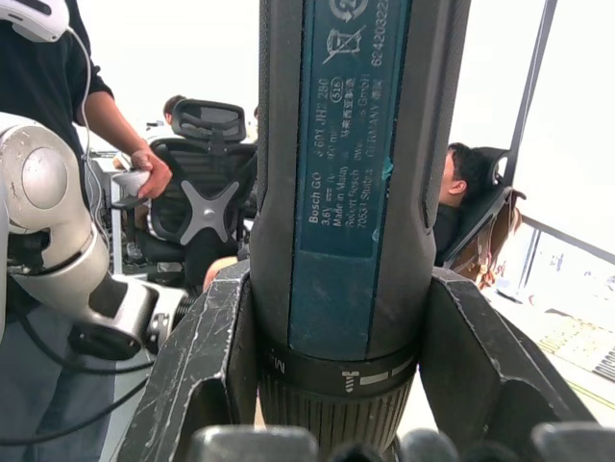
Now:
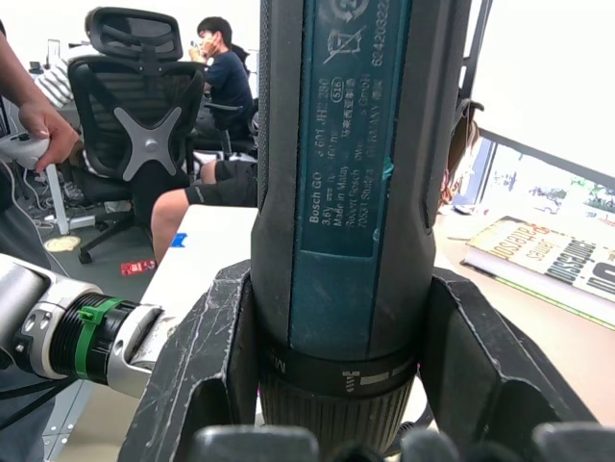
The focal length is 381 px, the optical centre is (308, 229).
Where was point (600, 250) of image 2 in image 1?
out of view
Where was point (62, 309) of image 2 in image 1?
hidden
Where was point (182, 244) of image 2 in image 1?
hidden
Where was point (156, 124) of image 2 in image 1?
[215, 196]
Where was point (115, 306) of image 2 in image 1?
hidden
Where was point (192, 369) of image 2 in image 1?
on the gripper
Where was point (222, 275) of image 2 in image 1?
on the gripper
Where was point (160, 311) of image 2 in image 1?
hidden
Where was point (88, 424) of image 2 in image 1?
out of view
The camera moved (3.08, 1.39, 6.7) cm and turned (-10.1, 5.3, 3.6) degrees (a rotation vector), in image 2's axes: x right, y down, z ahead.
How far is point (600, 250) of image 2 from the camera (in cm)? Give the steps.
In image 1: out of view, so can't triangulate
Estimated depth ≈ 52.9 cm
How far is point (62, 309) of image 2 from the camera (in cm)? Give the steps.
In image 1: hidden, so can't triangulate
Estimated depth ≈ 24.3 cm
